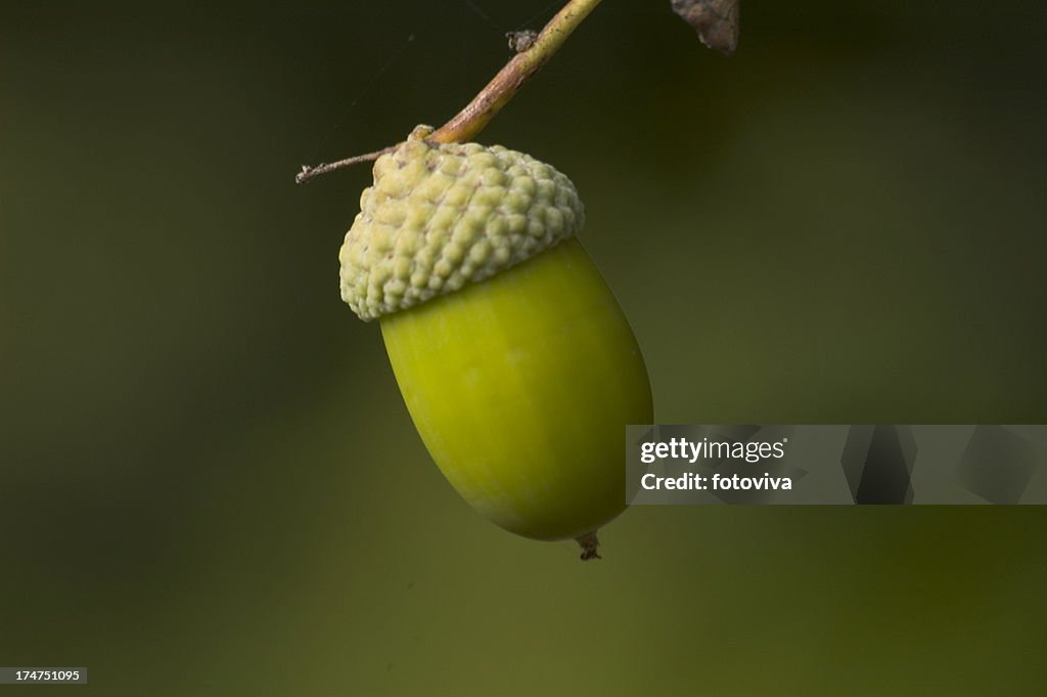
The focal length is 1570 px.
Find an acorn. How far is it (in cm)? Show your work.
Position in the image: (498, 334)
Edge pixels: (410, 135), (596, 554)
Size in the image = sqrt((596 - 410)^2 + (554 - 135)^2) = 458 px
Actual size: about 3.2 cm
Distance from the camera = focal length * actual size / size in the image = 1570 * 3.2 / 458 = 11.0 cm
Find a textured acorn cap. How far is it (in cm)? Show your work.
Position in the image: (449, 222)
Edge pixels: (343, 262), (566, 178)
Size in the image = sqrt((566 - 343)^2 + (262 - 178)^2) = 238 px
Actual size: about 1.7 cm
Distance from the camera = focal length * actual size / size in the image = 1570 * 1.7 / 238 = 11.2 cm
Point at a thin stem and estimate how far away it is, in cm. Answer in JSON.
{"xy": [338, 165], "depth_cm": 11.3}
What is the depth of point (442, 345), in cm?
11.1
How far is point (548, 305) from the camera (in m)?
0.111
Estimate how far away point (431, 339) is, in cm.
11.1
